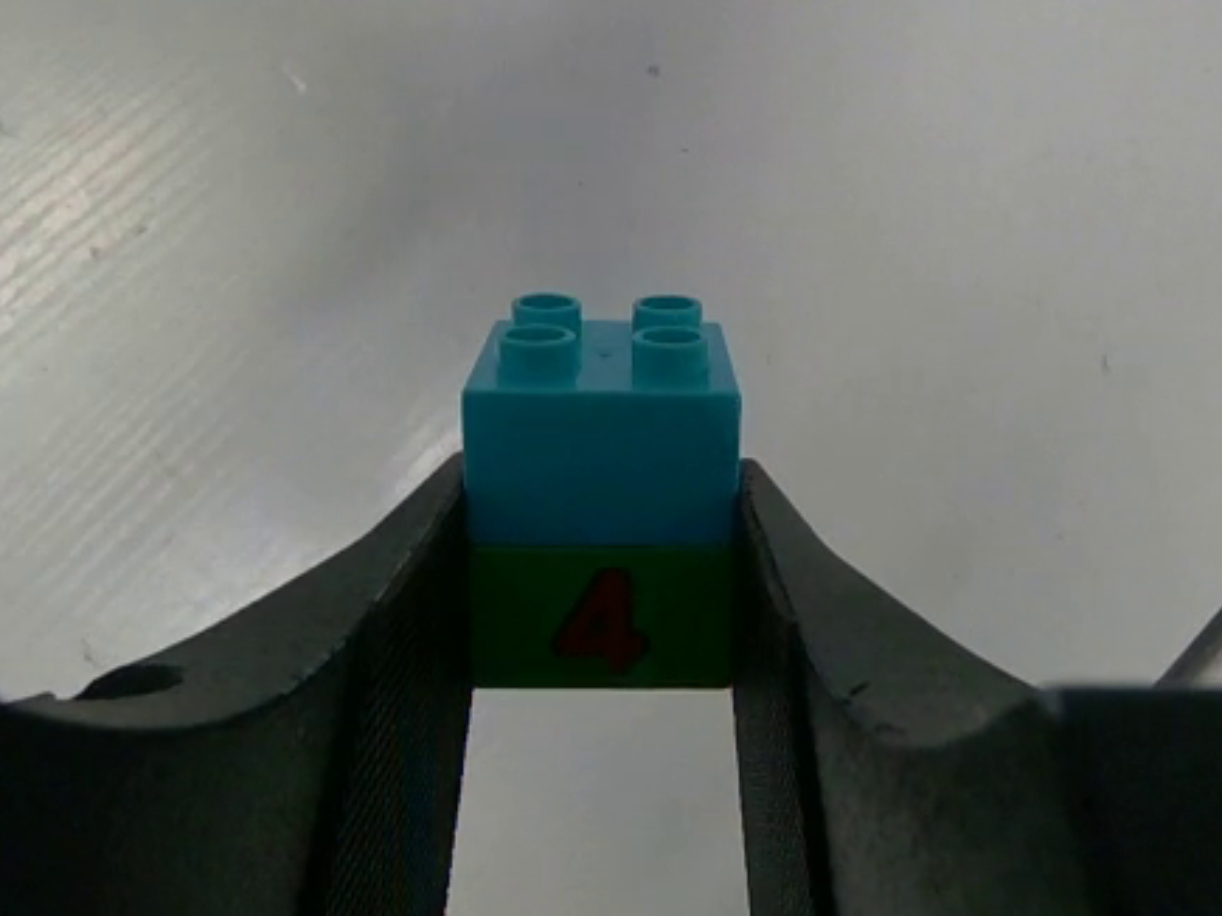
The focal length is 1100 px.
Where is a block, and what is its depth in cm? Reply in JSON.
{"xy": [563, 616], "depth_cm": 12.9}
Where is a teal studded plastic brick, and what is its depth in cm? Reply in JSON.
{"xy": [602, 425], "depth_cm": 12.3}
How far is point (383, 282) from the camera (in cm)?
27.8
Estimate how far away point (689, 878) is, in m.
0.34
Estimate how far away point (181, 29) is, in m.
0.25
